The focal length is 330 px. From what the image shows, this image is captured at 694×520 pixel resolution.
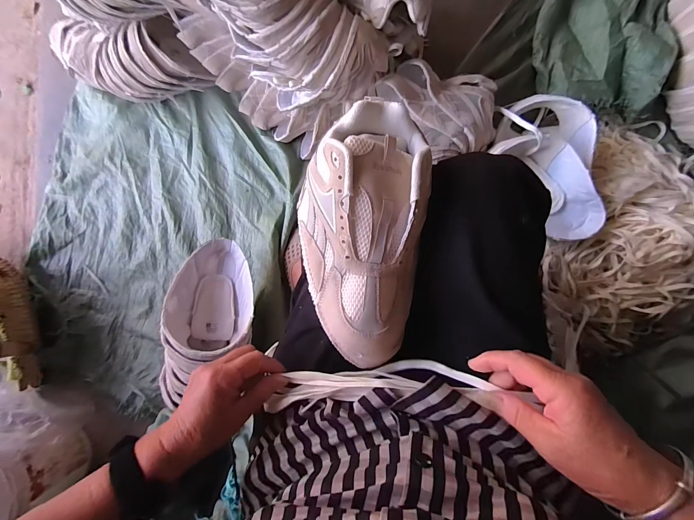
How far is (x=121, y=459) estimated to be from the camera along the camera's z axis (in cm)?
28.6

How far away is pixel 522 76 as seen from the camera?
0.711m

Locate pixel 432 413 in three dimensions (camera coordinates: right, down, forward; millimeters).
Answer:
(77, 140, 296)

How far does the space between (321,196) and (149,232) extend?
68.9 centimetres

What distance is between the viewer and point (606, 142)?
670 mm

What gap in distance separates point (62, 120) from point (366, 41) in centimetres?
87.2

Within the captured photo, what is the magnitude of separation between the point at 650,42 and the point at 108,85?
1.141 metres

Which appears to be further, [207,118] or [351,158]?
[207,118]

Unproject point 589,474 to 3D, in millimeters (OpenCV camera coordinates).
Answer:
(163, 145, 221)

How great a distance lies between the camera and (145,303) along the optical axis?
793 millimetres

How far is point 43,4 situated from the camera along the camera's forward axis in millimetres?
945

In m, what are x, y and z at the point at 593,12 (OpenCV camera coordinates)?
(0.493, -0.497, 0.665)

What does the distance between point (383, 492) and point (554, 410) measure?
0.139m

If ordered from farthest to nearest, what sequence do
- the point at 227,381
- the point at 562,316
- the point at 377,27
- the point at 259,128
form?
1. the point at 259,128
2. the point at 377,27
3. the point at 562,316
4. the point at 227,381

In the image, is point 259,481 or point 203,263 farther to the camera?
point 203,263

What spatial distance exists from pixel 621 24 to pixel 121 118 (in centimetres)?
113.6

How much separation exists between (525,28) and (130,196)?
1022 millimetres

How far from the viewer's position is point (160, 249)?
801mm

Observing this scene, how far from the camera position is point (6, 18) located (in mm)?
1001

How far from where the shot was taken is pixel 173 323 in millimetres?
610

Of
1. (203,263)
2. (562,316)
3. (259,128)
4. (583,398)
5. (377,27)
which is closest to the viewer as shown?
(583,398)

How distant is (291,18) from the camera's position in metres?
0.511
